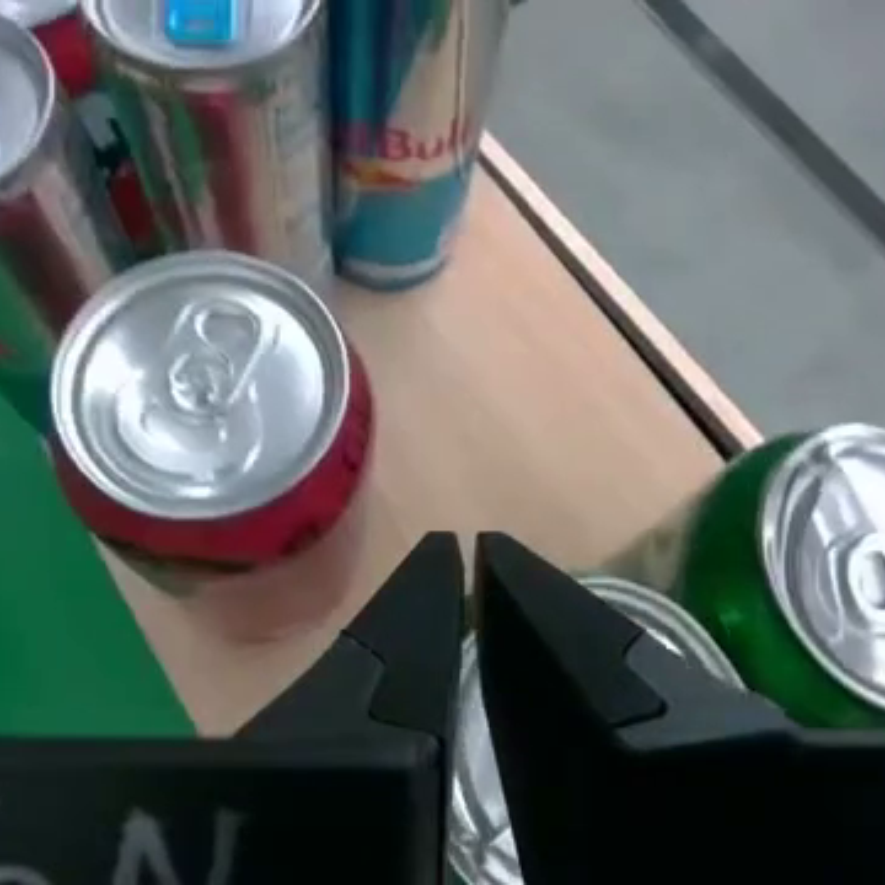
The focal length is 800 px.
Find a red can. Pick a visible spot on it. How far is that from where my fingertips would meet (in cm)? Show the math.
Where the fingertips would meet: at (482, 571), depth ≈ 10.9 cm
Red can: at (210, 419), depth ≈ 14.3 cm
Ahead = object depth - fingertip depth = 14.3 - 10.9 = 3.4 cm
Right of the fingertips ≈ -4.5 cm
Down from the fingertips ≈ -2.1 cm
Total distance = √(ahead² + right² + down²) = √(3.4² + (-4.5)² + (-2.1)²) = 6.0 cm
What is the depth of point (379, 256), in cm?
27.1
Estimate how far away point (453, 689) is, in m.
0.067
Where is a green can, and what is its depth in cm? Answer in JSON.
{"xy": [871, 586], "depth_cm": 14.2}
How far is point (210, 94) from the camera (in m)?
0.169
